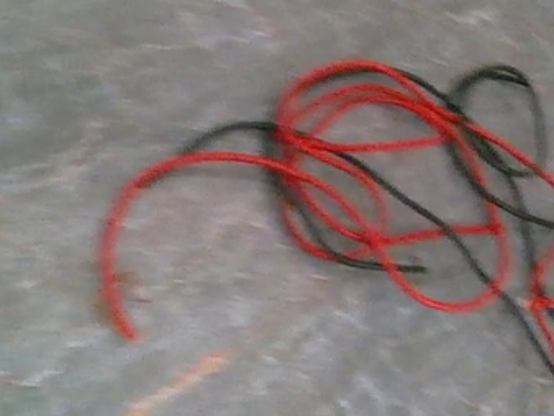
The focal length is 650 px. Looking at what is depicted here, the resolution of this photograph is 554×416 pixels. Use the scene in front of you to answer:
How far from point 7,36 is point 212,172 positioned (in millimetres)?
88

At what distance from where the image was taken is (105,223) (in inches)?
9.44

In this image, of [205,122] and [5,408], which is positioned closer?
[5,408]

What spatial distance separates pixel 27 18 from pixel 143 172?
7.1 centimetres

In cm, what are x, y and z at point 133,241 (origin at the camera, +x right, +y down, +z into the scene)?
(-5.2, 1.2, 24.2)

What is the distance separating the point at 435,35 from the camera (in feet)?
1.057

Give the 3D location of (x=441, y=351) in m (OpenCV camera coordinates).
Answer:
(0.073, 0.063, 0.277)

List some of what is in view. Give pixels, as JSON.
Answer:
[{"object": "cables", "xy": [436, 208]}]

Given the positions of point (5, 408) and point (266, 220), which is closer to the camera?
point (5, 408)

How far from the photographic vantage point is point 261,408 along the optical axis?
0.795 feet

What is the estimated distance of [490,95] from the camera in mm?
326

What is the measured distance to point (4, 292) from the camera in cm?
22.2

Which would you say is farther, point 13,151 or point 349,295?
point 349,295

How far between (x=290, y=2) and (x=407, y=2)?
6.5 centimetres

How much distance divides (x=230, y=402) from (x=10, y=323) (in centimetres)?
8.0

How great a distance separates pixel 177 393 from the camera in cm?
23.3

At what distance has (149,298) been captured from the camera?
0.238 m

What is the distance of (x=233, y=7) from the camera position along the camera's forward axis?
0.927ft
